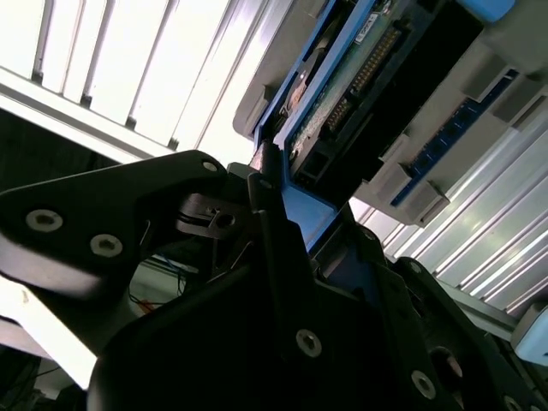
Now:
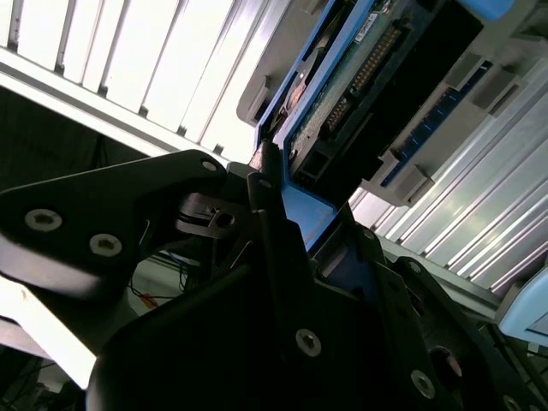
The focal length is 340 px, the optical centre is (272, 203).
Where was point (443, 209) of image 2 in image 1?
[457, 226]
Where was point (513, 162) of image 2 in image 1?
[535, 177]
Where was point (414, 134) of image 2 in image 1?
[428, 149]
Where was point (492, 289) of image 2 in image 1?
[508, 310]
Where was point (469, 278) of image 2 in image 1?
[483, 299]
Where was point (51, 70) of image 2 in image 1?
[28, 79]
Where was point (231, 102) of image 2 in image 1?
[228, 113]
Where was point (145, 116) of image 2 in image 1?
[132, 129]
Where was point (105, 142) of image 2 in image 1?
hidden
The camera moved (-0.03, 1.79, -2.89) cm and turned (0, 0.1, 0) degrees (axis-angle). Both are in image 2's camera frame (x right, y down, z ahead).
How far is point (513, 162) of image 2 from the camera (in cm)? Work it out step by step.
In image 1: (535, 177)
Lens distortion: small
Corrected for the turn = (535, 177) rotated by (0, -0.1, 0) degrees = (534, 177)
Parallax in x = 534 - 513 = 21 px
Pixels from centre = 534 - 272 = 262 px
Depth = (focal length * move right - pixels from centre * move ahead) / parallax = (340 * (-0.03) - 262 * (-2.89)) / 21 = (-10.2 - (-757.18)) / 21 = 746.98 / 21 = 35.6 cm
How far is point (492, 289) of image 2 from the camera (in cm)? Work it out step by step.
In image 1: (508, 310)
Lens distortion: small
Corrected for the turn = (508, 310) rotated by (0, -0.1, 0) degrees = (507, 310)
Parallax in y = 310 - 289 = 21 px
Pixels from centre = 310 - 203 = 107 px
Depth = (focal length * move down - pixels from centre * move ahead) / parallax = (340 * 1.79 - 107 * (-2.89)) / 21 = (608.6 - (-309.23)) / 21 = 917.83 / 21 = 43.7 cm
